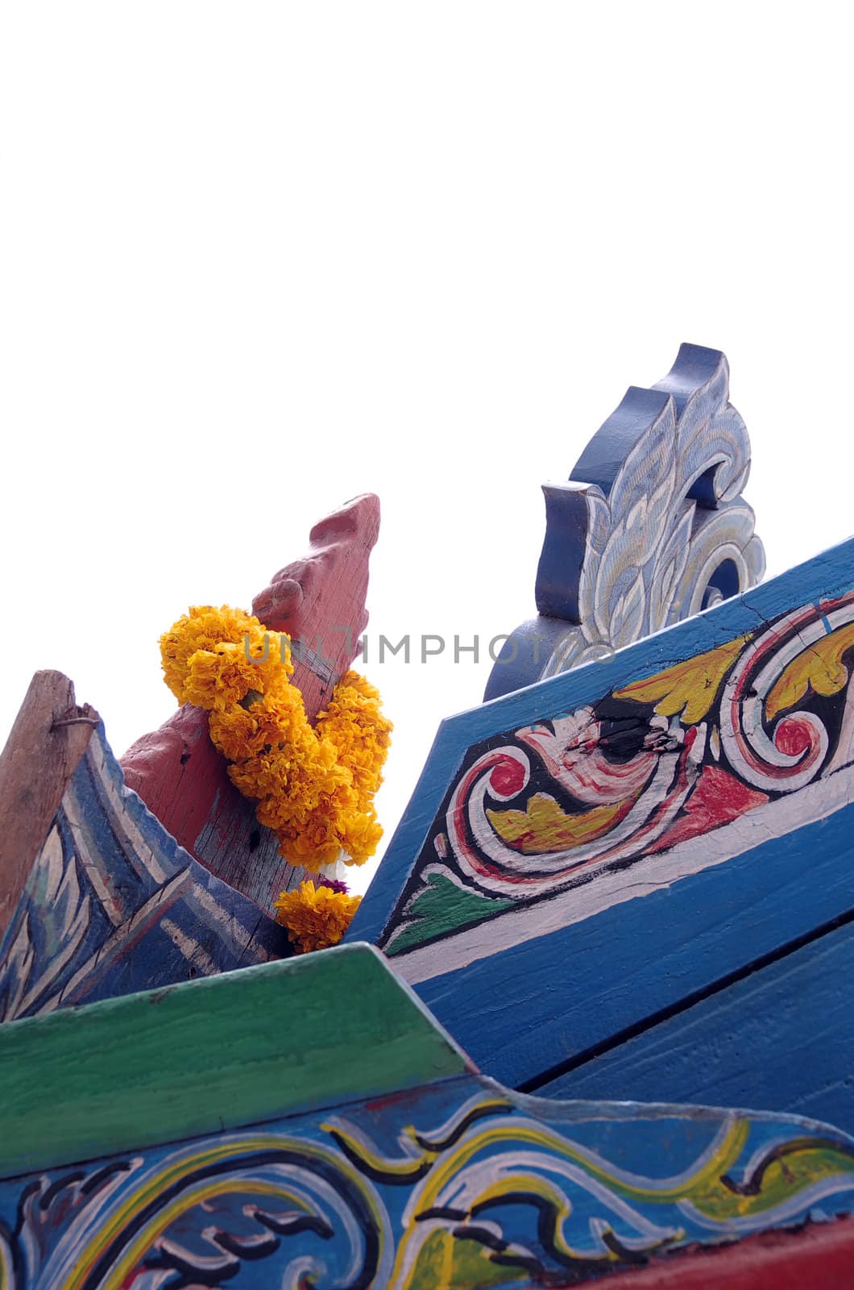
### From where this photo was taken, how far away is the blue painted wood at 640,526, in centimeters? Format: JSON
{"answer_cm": 153.1}

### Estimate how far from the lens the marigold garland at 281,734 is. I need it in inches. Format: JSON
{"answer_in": 52.6}

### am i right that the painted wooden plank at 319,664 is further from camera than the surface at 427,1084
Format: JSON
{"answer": true}

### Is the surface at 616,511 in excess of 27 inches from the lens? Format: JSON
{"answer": true}

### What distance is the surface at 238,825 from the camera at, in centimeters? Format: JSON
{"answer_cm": 135.1}

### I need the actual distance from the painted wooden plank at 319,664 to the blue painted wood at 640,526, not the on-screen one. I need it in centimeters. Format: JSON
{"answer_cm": 30.8}

